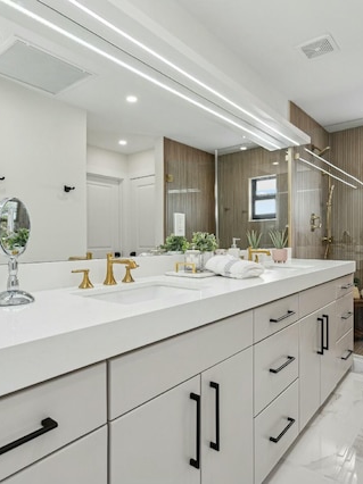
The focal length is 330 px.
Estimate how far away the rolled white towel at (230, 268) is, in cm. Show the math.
Opposite edges: (207, 260), (260, 275)
Real size ≈ 28.2 cm
Size in pixels = √((260 − 207)² + (275 − 260)²) = 55 px
Distance from the camera = focal length × real size / size in pixels = 330 × 28.2 / 55 = 169.2 cm
